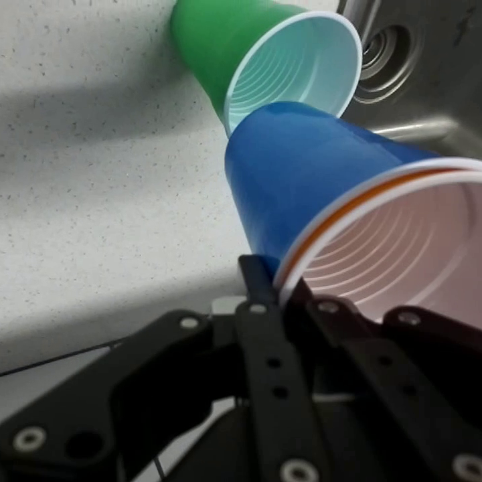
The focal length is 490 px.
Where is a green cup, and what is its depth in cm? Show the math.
Position in the image: (278, 52)
Edge pixels: (189, 67), (360, 67)
Apparent size = 360 - 189 = 171 px
Physical size ~ 10.3 cm
Depth = focal length * physical size / apparent size = 490 * 10.3 / 171 = 29.5 cm
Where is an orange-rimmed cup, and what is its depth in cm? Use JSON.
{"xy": [403, 226], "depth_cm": 20.9}
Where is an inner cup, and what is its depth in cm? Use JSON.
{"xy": [298, 67], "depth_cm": 32.1}
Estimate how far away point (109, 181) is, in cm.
43.1
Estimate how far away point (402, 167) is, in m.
0.137
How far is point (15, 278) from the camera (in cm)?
47.3
